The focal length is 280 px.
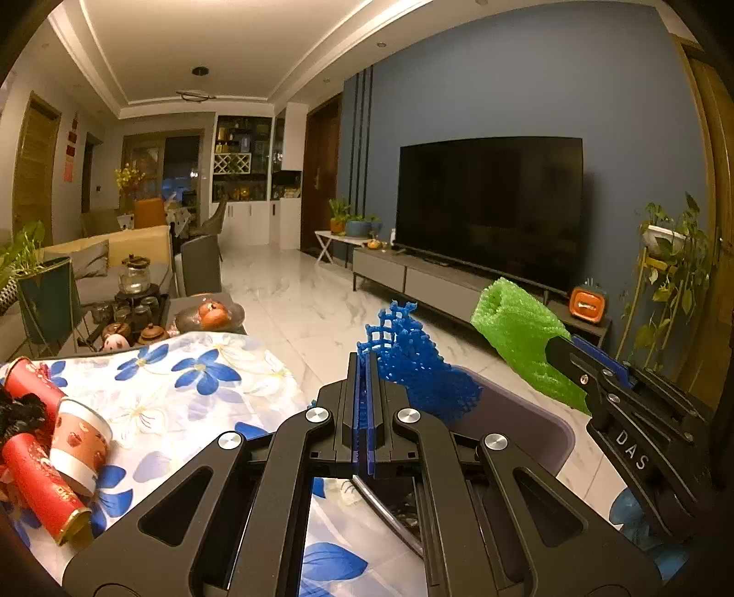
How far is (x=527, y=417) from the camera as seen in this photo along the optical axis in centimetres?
28.4

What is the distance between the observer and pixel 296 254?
389.8 cm

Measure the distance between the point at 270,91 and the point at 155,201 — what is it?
8.498 ft

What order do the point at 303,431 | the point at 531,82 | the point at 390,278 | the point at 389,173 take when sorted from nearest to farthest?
the point at 303,431 < the point at 531,82 < the point at 390,278 < the point at 389,173

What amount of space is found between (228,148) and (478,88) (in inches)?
158.48

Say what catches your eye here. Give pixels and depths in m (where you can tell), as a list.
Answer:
- black crumpled bag (18, 414)
- blue foam mesh fruit sleeve (415, 367)
- dark grey plastic trash bin (545, 423): 0.264 m

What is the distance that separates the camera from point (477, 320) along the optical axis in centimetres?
17.5

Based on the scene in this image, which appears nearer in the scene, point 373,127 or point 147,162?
point 373,127

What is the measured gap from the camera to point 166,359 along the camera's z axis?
12.44 inches

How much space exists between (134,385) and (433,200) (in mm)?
1943

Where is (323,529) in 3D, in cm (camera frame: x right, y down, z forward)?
(-3.0, 17.0, 14.8)

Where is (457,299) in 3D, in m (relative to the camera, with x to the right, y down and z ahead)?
(0.516, 0.027, 1.519)

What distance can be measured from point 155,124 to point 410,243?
4.551 m

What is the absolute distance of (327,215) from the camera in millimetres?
3576

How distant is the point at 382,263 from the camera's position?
6.717 ft

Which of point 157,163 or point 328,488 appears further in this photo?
point 157,163

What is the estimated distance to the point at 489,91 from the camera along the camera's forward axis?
1391 millimetres

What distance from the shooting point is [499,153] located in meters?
1.359
